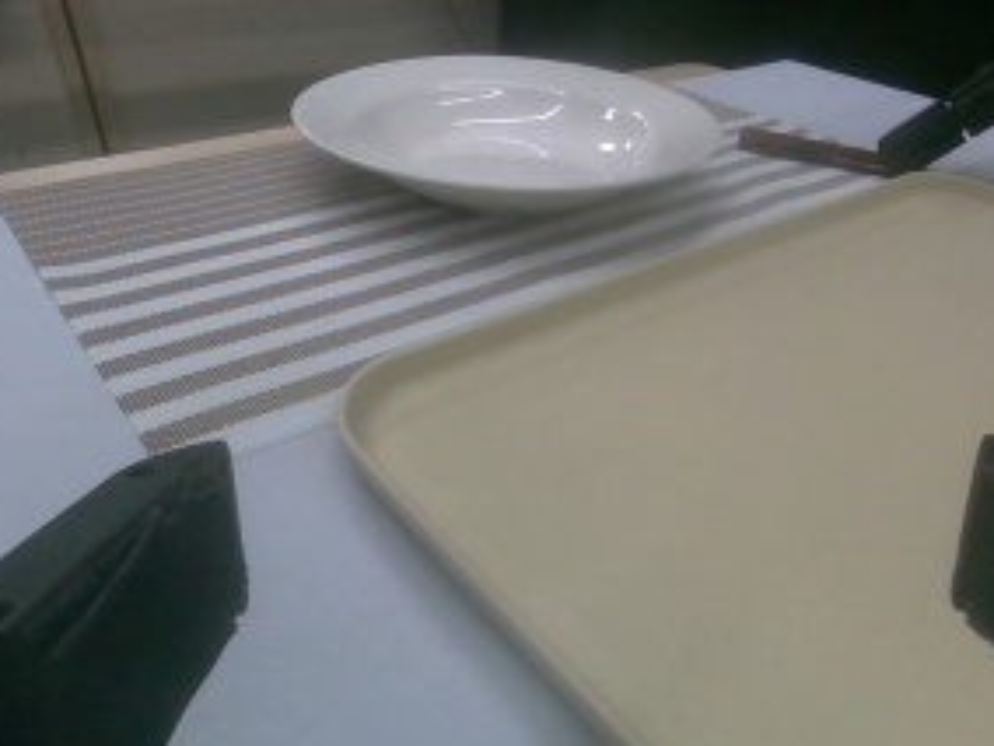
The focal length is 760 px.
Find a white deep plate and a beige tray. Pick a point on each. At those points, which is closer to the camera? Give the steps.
White deep plate: at (498, 131), depth ~ 43.7 cm
Beige tray: at (673, 453), depth ~ 22.8 cm
Compare the depths: 22.8 < 43.7
Closer: beige tray
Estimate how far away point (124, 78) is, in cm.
132.2
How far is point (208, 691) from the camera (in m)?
0.162
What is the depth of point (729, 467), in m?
0.224
